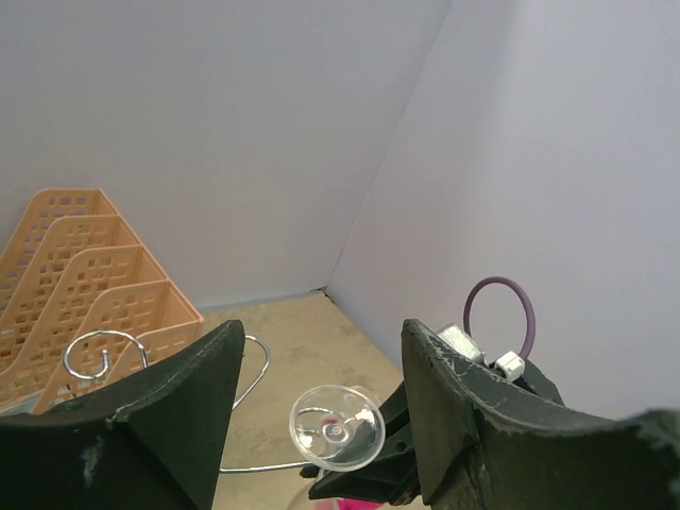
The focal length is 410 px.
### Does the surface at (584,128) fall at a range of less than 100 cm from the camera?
yes

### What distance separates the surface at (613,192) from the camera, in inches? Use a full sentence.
Measured from the camera, the surface at (613,192) is 27.6 in away.

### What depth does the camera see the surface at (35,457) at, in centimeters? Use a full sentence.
The distance from the camera to the surface at (35,457) is 4.7 cm.

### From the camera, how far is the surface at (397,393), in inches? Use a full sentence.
The distance between the lens and the surface at (397,393) is 14.0 in.

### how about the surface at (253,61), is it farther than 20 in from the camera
yes

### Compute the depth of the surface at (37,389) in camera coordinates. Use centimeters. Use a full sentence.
Along the camera's viewing axis, the surface at (37,389) is 56.2 cm out.

